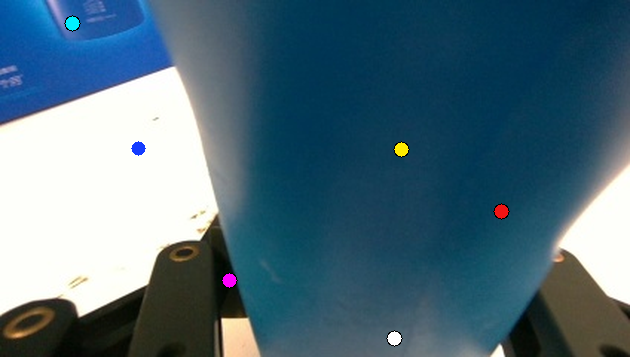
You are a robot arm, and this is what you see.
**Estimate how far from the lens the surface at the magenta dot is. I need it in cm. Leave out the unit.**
8.1

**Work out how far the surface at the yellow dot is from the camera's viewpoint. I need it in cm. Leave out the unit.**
4.0

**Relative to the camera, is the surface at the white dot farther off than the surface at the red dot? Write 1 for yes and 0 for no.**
1

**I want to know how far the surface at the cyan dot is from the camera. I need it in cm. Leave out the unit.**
25.9

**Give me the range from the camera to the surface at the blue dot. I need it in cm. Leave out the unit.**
24.1

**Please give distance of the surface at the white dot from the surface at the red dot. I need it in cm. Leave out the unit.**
3.7

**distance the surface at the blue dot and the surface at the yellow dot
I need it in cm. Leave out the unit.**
24.7

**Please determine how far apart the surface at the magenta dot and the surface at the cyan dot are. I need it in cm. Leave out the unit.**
29.1

